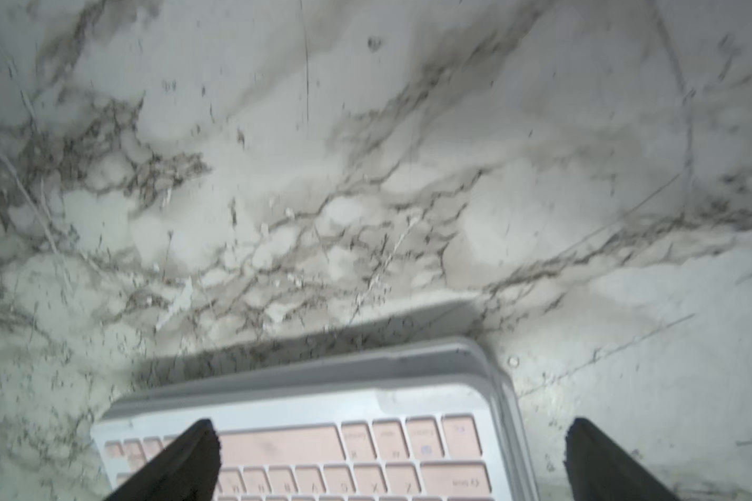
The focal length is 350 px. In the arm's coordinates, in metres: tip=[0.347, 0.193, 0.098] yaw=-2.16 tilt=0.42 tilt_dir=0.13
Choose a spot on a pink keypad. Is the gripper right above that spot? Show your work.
Pink keypad: pixel (337, 484)
Going straight down, the gripper lands at: (444, 327)
Offset right in the image ≈ -0.049 m
Offset up in the image ≈ -0.076 m
Image right, in the arm's axes = (cos(yaw), sin(yaw)) = (cos(-2.16), sin(-2.16)) = (-0.556, -0.831)
Image up, in the arm's axes = (-sin(yaw), cos(yaw)) = (0.831, -0.556)
Move = offset right × image right + offset up × image up = -0.049 × (-0.556, -0.831) + (-0.076) × (0.831, -0.556) = (-0.036, 0.083) m
New position = tip + move = (0.347, 0.193) + (-0.036, 0.083) = (0.311, 0.276) m
Distance to move = √((-0.036)² + 0.083²) = 0.090 m
Lined up (within 0.02 m)? 0.090 ≥ 0.02, so no
